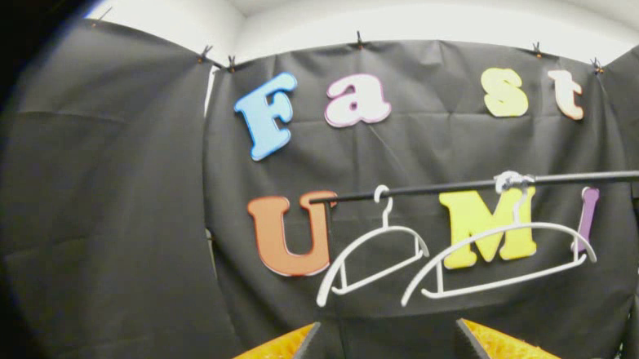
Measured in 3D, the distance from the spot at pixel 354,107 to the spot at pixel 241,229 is 59.7 cm.
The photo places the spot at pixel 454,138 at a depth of 76.0 cm.
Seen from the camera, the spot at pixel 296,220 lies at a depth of 82.4 cm.
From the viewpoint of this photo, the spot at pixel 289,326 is 77.7 cm away.
